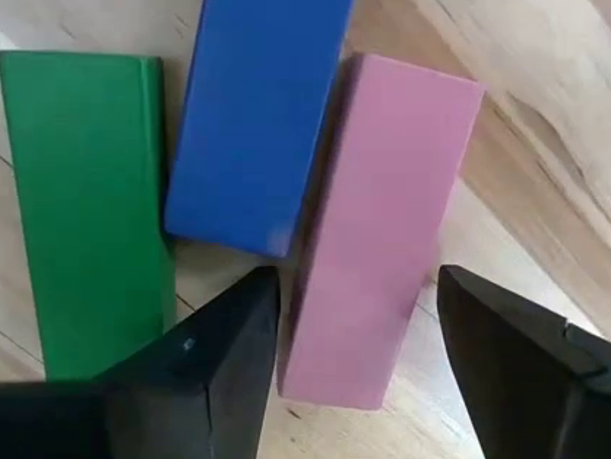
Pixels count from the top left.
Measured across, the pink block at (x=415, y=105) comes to 2.3 cm.
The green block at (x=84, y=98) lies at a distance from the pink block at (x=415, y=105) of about 5.5 cm.
